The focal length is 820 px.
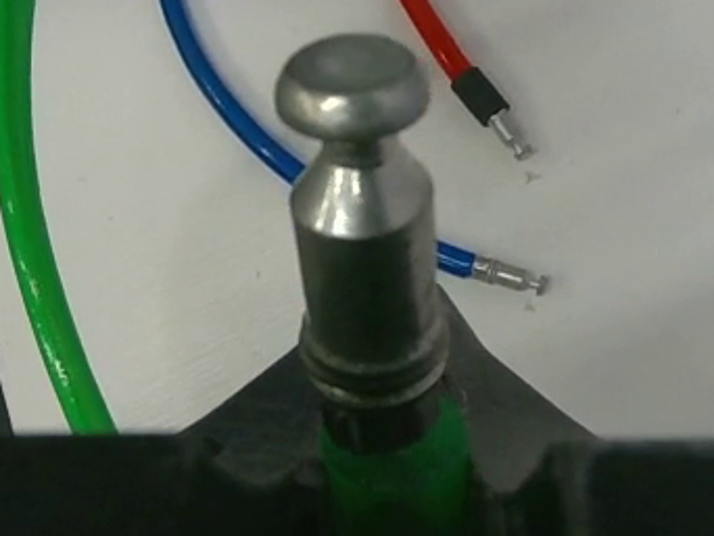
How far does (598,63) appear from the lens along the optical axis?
0.380 metres

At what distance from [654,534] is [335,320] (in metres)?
0.041

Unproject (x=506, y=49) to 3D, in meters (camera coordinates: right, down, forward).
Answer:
(0.073, -0.108, 0.391)

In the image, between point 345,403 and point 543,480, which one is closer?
point 543,480

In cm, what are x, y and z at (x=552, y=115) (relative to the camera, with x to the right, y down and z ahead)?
(9.2, -7.2, 37.8)

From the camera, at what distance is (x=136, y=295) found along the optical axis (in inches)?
15.54

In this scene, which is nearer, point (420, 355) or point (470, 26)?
point (420, 355)

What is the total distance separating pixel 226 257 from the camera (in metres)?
0.391

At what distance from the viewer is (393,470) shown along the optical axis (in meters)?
0.079

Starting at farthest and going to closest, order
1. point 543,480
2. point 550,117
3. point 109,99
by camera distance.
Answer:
point 109,99
point 550,117
point 543,480

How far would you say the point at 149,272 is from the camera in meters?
0.396

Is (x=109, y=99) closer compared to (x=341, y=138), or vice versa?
(x=341, y=138)

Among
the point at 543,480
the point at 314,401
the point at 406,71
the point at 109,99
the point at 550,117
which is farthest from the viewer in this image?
the point at 109,99

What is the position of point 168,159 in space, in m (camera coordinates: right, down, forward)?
(-0.094, -0.055, 0.410)

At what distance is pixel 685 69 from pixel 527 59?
75 mm

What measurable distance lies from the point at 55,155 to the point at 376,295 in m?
0.392

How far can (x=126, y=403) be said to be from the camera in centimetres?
38.2

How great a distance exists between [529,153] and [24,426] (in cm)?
26.5

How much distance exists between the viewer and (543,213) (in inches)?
14.46

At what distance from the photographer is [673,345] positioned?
34.3 centimetres

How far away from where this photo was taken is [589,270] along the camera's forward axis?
1.172ft

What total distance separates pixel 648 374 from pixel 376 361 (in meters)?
0.297

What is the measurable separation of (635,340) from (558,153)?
9.2 cm
